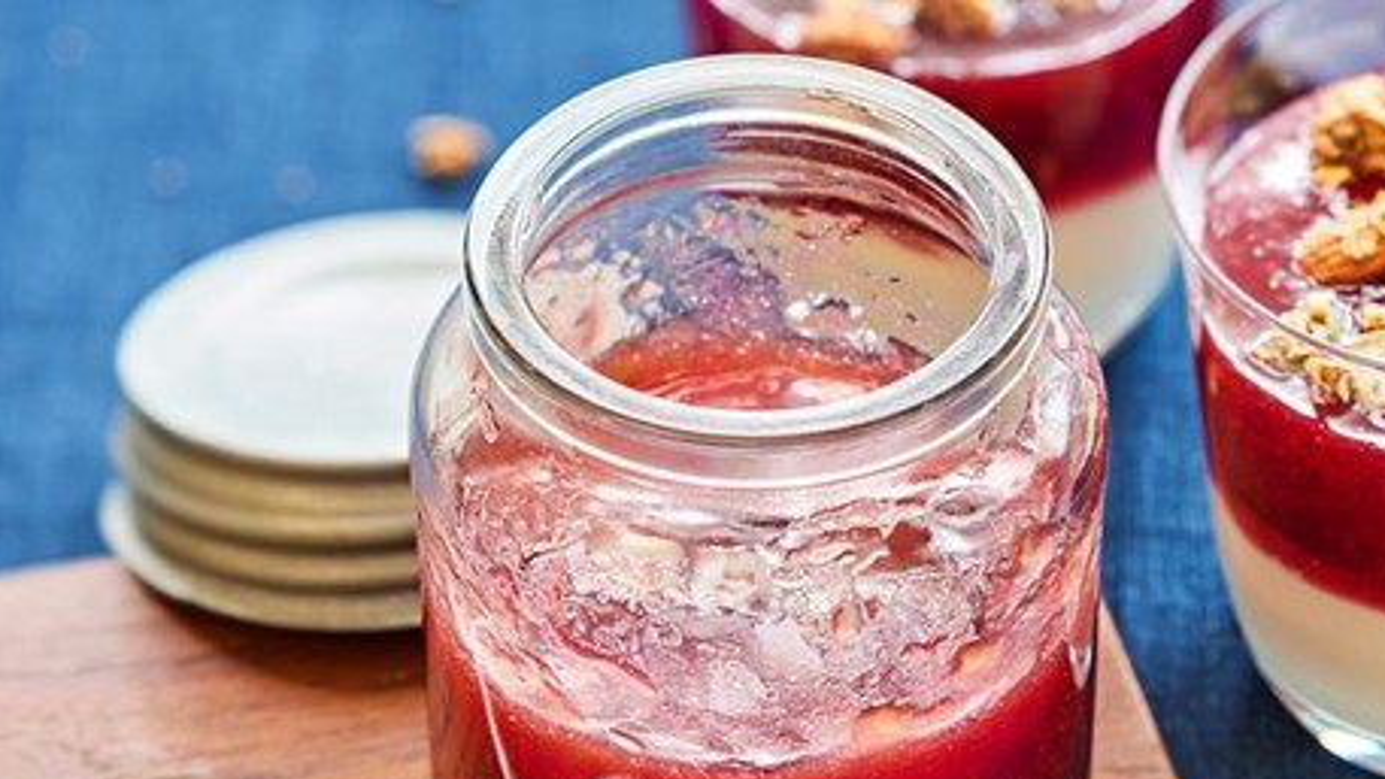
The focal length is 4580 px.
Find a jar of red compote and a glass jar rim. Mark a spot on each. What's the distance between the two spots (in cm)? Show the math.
Jar of red compote: at (762, 586), depth ≈ 58.6 cm
Glass jar rim: at (801, 110), depth ≈ 62.0 cm
Gap in the image plane ≈ 6.5 cm
Depth gap = 62.0 − 58.6 = 3.4 cm
Distance = √(gap in the image plane² + depth gap²) = √(6.5² + 3.4²) = 7.3 cm
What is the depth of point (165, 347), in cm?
72.0
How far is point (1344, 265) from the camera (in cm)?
65.9
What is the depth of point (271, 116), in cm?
83.1
